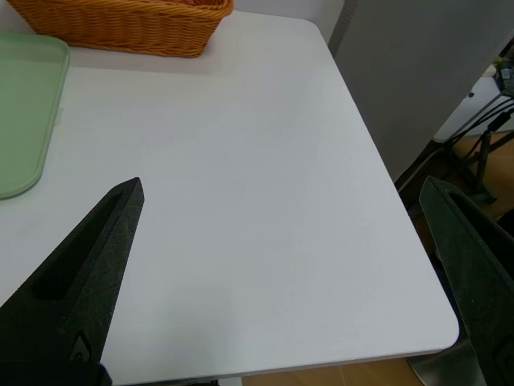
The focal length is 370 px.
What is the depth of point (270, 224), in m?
0.382
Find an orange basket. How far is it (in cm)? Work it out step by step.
Position in the image: (122, 22)
Opposite edges: (32, 28), (216, 28)
Size in pixels = 216 − 32 = 184 px
Physical size ≈ 23.7 cm
Distance from the camera = focal length × physical size / size in pixels = 370 × 23.7 / 184 = 47.7 cm
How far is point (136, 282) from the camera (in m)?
0.318
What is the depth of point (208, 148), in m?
0.431
